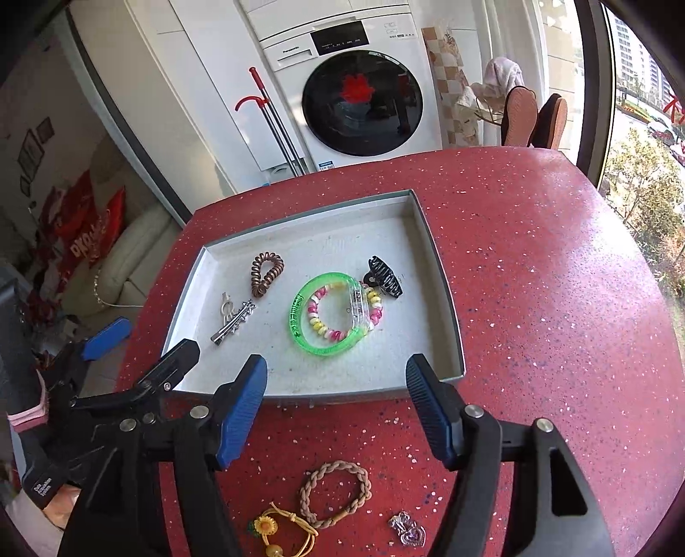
the point at (320, 363) → the tray at (441, 274) length (inches):
4.9
the tray at (441, 274) vs the point at (419, 279) nearer camera:
tray at (441, 274)
the point at (530, 174) distance from the point at (129, 252) (inches):
47.9
